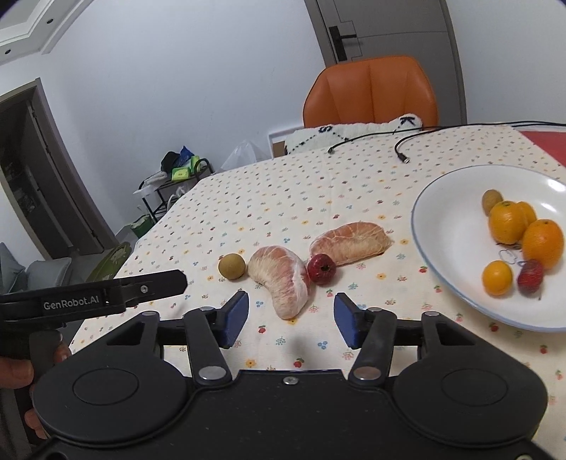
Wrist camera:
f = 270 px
Any idea how wide the red fruit at (321,269) is?
A) 13 mm B) 25 mm
B
Any idea how wide the round yellowish fruit at (232,266) is?
A) 78 mm B) 29 mm C) 18 mm D) 48 mm
B
If you stretched a string from the small orange fruit at (497,278) straight to the bowl at (453,226), how long would it be?
A) 131 mm B) 84 mm C) 53 mm D) 34 mm
B
I'm trying to tell which is farther from the camera, the round yellowish fruit at (232,266) or the red fruit at (321,269).
A) the red fruit B) the round yellowish fruit
B
Please determine how far apart the curved pomelo segment at (283,280) and the round yellowish fruit at (232,266) are.
A) 65 mm B) 34 mm
A
Not the pixel distance, the real one: how far is the red fruit at (321,269) from the tan fruit at (491,200)?
A) 181 mm B) 95 mm
A
depth of the bowl at (453,226)
A) 371 mm B) 215 mm
B
